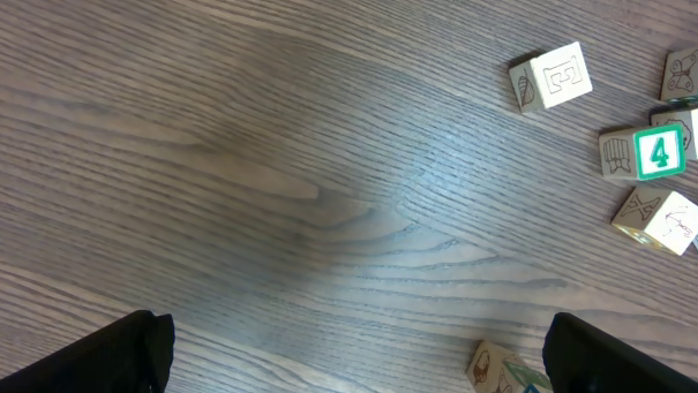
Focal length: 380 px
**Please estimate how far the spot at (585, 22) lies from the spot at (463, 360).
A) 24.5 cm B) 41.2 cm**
A

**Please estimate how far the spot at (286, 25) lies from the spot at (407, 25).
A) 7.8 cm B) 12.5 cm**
A

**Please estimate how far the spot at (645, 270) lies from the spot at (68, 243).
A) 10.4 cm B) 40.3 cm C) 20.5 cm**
B

